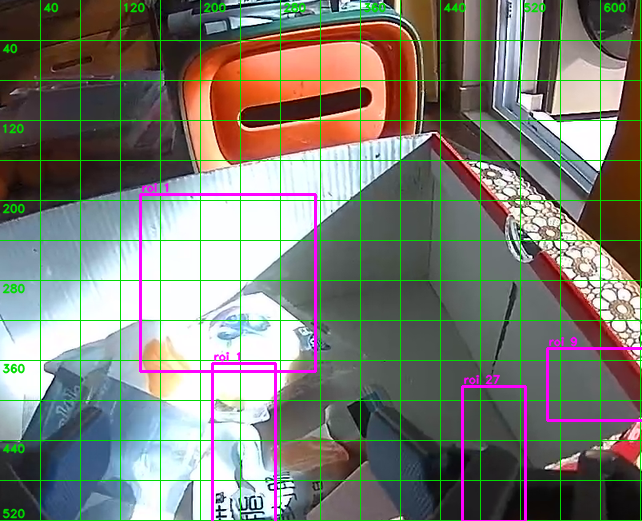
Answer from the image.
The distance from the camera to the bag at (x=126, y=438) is 216 millimetres.
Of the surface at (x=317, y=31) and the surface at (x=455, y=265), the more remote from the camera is the surface at (x=317, y=31).
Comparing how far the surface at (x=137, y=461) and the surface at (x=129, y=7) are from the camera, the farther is the surface at (x=129, y=7).
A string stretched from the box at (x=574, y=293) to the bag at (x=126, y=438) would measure 187 millimetres.
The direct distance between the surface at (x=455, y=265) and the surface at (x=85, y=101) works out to 424 millimetres.
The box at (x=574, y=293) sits 227 millimetres from the camera.
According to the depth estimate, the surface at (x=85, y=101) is 568 millimetres from the camera.
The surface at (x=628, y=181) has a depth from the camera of 561 millimetres.
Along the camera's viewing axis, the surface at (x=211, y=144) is 426 millimetres out.
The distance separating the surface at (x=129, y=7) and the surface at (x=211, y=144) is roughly 1349 millimetres.
